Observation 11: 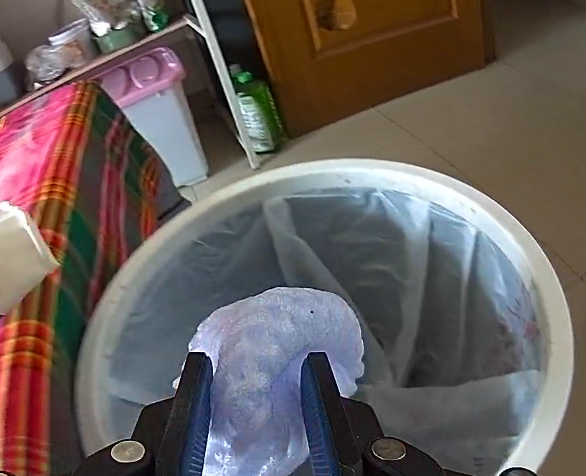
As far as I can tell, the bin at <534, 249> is 19.7 centimeters from the camera.
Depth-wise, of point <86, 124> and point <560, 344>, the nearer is point <560, 344>.
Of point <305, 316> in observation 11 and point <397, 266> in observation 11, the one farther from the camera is point <397, 266> in observation 11.
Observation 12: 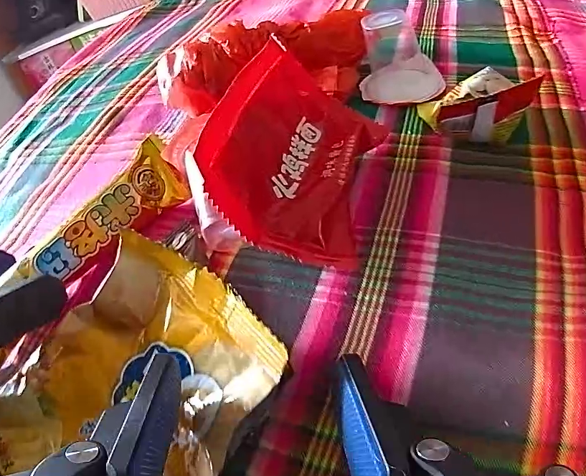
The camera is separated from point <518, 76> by 21.1 centimeters.
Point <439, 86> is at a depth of 21.5 centimeters.
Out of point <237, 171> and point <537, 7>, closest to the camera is point <237, 171>.
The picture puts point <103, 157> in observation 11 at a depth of 39.3 centimeters.
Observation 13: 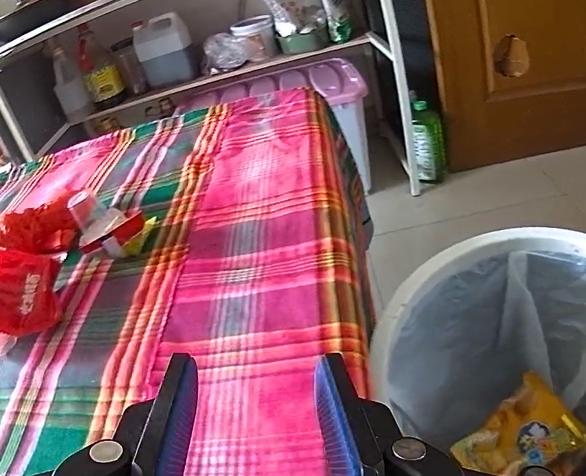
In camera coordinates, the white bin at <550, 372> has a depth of 34.5 centimeters.
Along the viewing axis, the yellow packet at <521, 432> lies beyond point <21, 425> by 9.7 centimeters.
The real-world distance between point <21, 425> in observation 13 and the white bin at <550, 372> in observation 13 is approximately 42.4 centimeters.
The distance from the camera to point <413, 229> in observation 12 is 16.0 centimeters.
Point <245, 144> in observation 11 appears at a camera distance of 113.6 centimeters.
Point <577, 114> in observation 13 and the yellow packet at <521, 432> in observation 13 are 121.4 centimeters apart.
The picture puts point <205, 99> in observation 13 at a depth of 126.7 centimeters.
